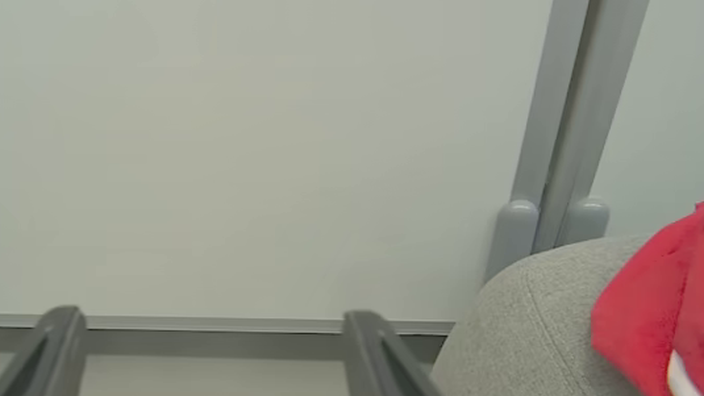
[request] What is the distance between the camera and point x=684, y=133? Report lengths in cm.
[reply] Estimated at 71.1 cm.
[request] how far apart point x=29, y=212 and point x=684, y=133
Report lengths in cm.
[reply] About 66.8 cm.
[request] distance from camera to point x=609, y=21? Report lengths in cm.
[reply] Estimated at 65.9 cm.
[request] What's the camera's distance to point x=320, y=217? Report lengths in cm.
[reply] Maybe 70.8 cm.
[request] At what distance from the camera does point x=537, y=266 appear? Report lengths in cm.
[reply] Its depth is about 44.5 cm.
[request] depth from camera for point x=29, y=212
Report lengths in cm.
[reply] Roughly 66.6 cm.
